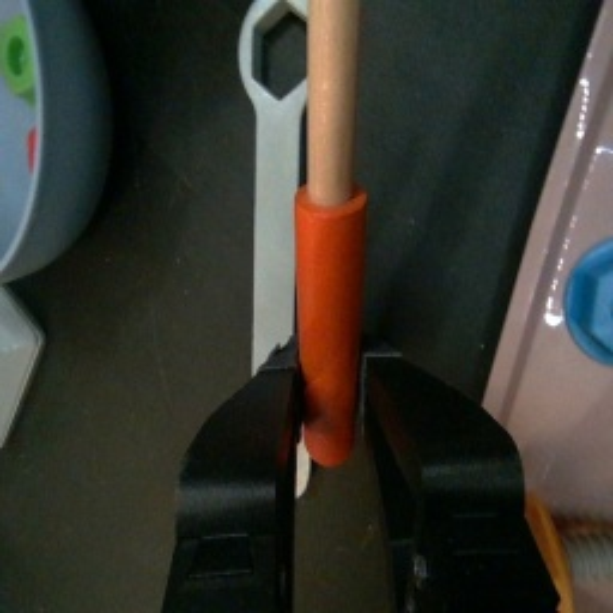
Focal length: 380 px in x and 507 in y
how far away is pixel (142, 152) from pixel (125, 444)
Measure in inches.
About 5 in, straight-line.
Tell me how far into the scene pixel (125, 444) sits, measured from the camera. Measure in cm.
About 21 cm from the camera.
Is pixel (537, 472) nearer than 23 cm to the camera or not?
Yes.
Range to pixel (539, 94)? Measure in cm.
Close to 12 cm.
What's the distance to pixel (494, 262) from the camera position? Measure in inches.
Estimated at 5 in.
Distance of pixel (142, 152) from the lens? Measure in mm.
Pixel (142, 152) sits about 183 mm away.
